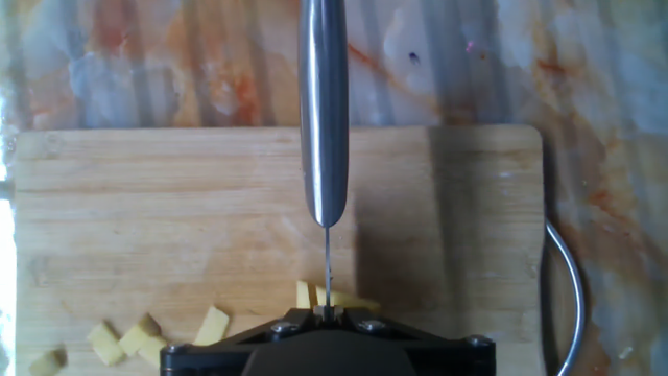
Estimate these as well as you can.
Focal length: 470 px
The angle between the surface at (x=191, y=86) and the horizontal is 0 deg.
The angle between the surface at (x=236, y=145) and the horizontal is 1 deg.
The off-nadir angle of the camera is 2 deg.
